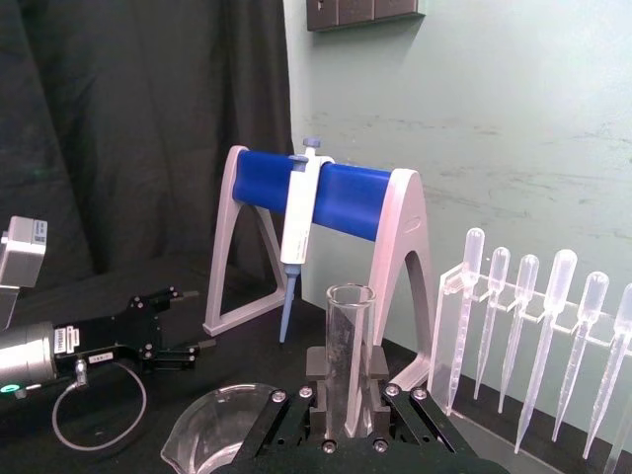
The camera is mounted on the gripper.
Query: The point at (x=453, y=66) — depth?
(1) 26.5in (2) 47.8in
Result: (1)
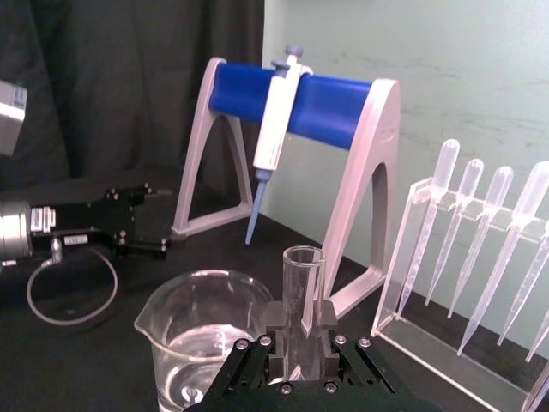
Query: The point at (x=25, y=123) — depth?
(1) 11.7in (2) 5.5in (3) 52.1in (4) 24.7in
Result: (4)
